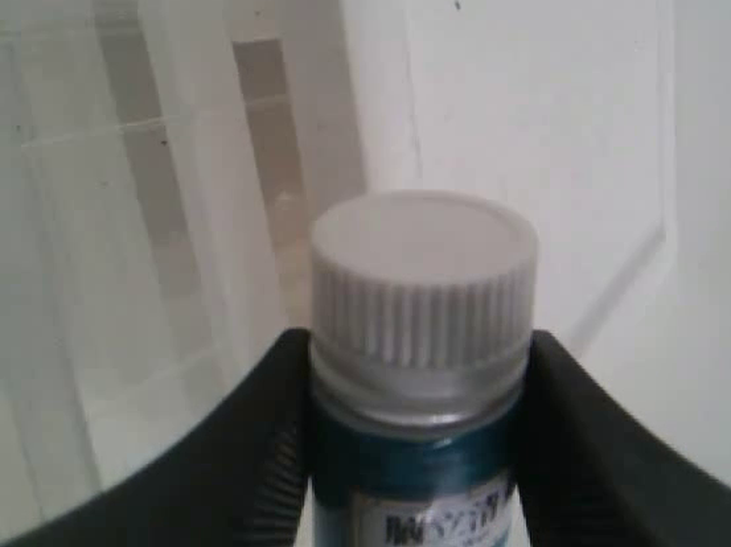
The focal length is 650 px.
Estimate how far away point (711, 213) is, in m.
0.305
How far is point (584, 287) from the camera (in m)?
0.235
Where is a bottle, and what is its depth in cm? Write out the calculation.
Location: (377, 386)
Edges: (312, 369), (523, 371)
Size in the image = √((523 - 312)² + (371 - 369)²) = 211 px
Real size ≈ 3.2 cm
Depth = focal length × real size / size in the image = 650 × 3.2 / 211 = 9.9 cm
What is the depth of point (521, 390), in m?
0.101
